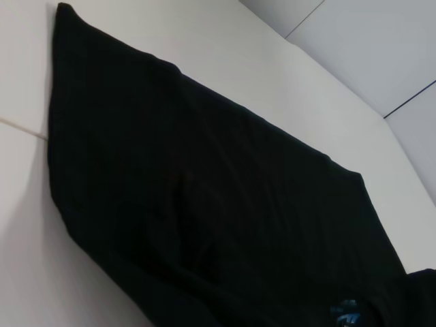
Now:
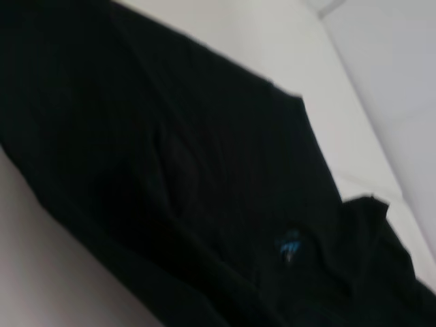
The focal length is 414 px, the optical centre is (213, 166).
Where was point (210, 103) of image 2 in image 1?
[279, 214]
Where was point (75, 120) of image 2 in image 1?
[145, 239]
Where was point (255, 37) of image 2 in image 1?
[321, 143]
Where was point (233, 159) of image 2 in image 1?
[306, 276]
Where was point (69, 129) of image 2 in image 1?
[139, 248]
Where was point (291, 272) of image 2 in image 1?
out of view
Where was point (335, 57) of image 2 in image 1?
[405, 158]
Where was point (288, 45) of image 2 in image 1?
[355, 148]
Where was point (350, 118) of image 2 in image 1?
[428, 224]
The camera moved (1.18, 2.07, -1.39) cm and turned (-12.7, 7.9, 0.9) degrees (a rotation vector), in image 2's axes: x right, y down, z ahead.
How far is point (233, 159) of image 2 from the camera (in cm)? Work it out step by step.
Same point in image 1: (306, 276)
Lens distortion: small
With the camera's turn undone = (306, 276) rotated by (12.7, -7.9, -0.9) degrees = (246, 179)
Shift in y = 179 − 159 = 20 px
Pixels from centre = 179 − 166 = 13 px
Depth = (focal length × move down − pixels from centre × move ahead) ÷ shift = (414 × 2.07 − 13 × (-1.39)) ÷ 20 = (856.98 − (-18.07)) ÷ 20 = 875.05 ÷ 20 = 43.8 cm
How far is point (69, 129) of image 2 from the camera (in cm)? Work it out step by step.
Same point in image 1: (139, 248)
Lens distortion: small
With the camera's turn undone = (139, 248) rotated by (12.7, -7.9, -0.9) degrees = (81, 158)
Shift in y = 158 − 129 = 29 px
Pixels from centre = 158 − 166 = -8 px
Depth = (focal length × move down − pixels from centre × move ahead) ÷ shift = (414 × 2.07 − (-8) × (-1.39)) ÷ 29 = (856.98 − 11.12) ÷ 29 = 845.86 ÷ 29 = 29.2 cm
